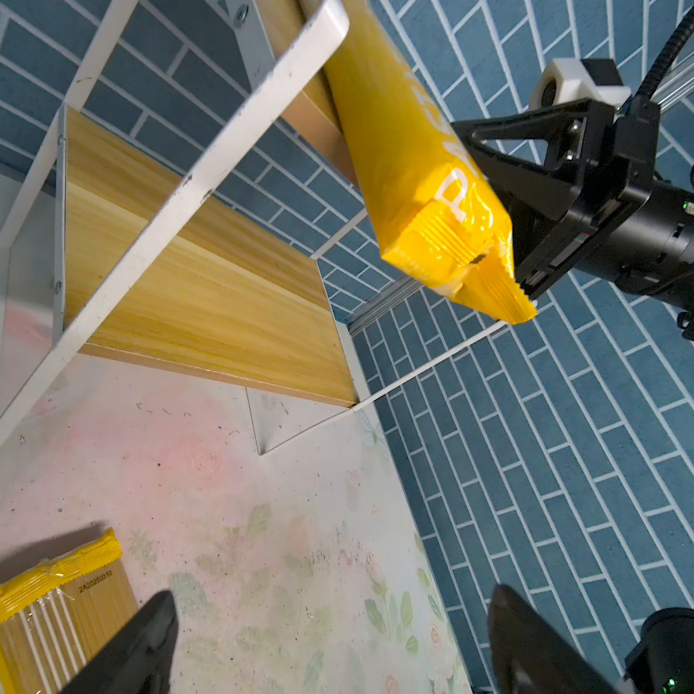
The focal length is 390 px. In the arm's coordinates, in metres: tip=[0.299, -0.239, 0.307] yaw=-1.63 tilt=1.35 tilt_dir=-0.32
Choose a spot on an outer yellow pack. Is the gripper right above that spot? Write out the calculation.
Outer yellow pack: pixel (435, 210)
Spot straight below the gripper: left of the picture
Offset right in the picture ≈ -0.011 m, after correcting for the viewing angle (in raw pixels, the point is right of the landing spot)
Offset up in the picture ≈ 0.098 m
Picture right, in the arm's axes = (cos(yaw), sin(yaw)) = (cos(-1.63), sin(-1.63)) = (-0.059, -0.998)
Picture up, in the arm's axes = (-sin(yaw), cos(yaw)) = (0.998, -0.059)
Move = offset right × picture right + offset up × picture up = -0.011 × (-0.059, -0.998) + 0.098 × (0.998, -0.059) = (0.098, 0.005) m
Goal = tip + move = (0.299, -0.239) + (0.098, 0.005) = (0.397, -0.234) m
Length of the move = √(0.098² + 0.005²) = 0.098 m
Lined up (within 0.02 m)? 0.098 ≥ 0.02, so no
